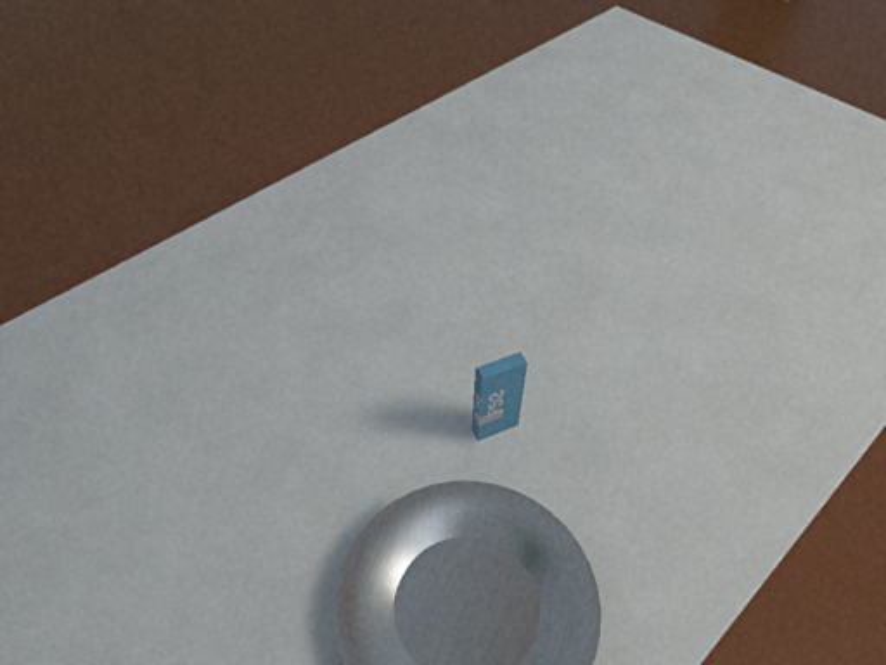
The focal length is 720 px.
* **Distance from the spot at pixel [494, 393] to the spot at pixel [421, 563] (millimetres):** 120
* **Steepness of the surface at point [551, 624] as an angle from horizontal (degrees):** 26
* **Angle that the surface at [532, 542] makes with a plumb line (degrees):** 70
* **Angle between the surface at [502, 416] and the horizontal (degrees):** 90
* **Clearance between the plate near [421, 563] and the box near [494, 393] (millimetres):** 40
